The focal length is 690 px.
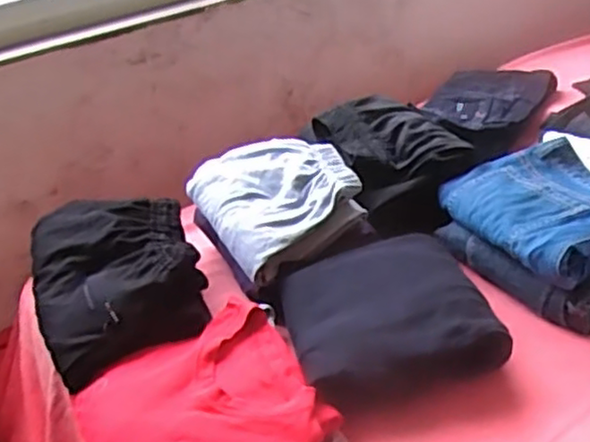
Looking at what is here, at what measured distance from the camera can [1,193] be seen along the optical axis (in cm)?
110.8

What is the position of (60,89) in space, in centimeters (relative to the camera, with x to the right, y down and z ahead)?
(-36.7, -20.5, 110.5)

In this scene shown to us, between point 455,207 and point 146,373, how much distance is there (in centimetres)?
43.2

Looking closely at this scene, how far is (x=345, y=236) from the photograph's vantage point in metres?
0.87

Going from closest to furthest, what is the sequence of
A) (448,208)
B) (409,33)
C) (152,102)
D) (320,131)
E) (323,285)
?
1. (323,285)
2. (448,208)
3. (320,131)
4. (152,102)
5. (409,33)

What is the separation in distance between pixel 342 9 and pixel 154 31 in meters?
0.40

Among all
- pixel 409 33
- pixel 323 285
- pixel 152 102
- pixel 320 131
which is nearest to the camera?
pixel 323 285

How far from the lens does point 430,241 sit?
849mm

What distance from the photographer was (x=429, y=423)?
0.68 metres

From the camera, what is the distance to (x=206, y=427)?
2.190 feet

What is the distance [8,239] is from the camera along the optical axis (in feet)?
3.81

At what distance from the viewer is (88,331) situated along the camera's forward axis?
2.559 ft

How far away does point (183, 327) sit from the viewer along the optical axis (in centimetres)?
82.7

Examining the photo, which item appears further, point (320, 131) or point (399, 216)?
point (320, 131)

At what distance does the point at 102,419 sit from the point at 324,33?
2.956 feet

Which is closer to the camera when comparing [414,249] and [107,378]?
[107,378]

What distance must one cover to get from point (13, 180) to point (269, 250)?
50.3 cm

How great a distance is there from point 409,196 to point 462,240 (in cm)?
9.3

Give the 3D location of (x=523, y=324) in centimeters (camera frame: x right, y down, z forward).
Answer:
(26.1, 11.8, 77.9)

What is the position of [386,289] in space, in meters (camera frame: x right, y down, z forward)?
(0.104, 0.078, 0.783)

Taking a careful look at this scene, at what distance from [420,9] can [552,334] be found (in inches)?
36.23

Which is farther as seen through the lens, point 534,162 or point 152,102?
point 152,102

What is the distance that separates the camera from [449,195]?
905mm
